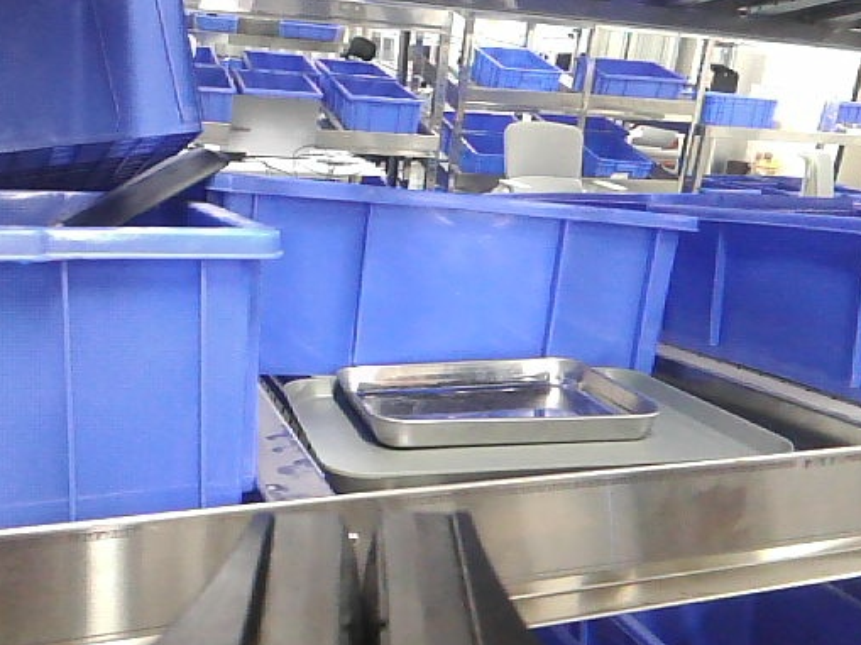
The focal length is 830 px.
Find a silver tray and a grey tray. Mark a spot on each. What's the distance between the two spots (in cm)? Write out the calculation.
Silver tray: pixel (542, 400), depth ≈ 74.4 cm
Grey tray: pixel (692, 430), depth ≈ 68.5 cm
Gap in the image plane ≈ 11.0 cm
Depth gap = 74.4 - 68.5 = 5.9 cm
Straight-line distance = √(gap in the image plane² + depth gap²) = √(11.0² + 5.9²) = 12.5 cm
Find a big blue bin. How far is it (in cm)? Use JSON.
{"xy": [7, 75], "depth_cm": 87.9}
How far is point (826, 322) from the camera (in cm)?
77.4
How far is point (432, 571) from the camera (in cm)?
9.8
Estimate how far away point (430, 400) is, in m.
0.72
